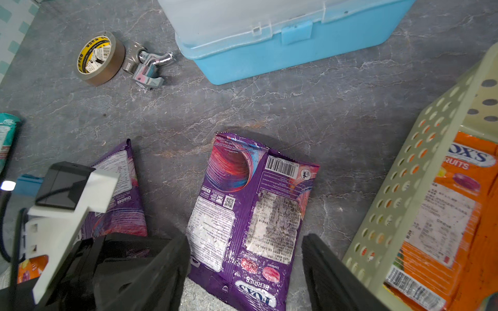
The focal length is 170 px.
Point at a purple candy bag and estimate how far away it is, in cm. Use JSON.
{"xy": [248, 214], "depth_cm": 19.2}
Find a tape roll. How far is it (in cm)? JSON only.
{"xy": [101, 56], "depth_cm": 33.4}
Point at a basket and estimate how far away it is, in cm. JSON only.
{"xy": [400, 199], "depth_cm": 13.7}
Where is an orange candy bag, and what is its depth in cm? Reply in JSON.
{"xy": [426, 273], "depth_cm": 13.7}
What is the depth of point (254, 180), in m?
0.199
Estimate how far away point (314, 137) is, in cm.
22.1
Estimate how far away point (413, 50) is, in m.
0.220
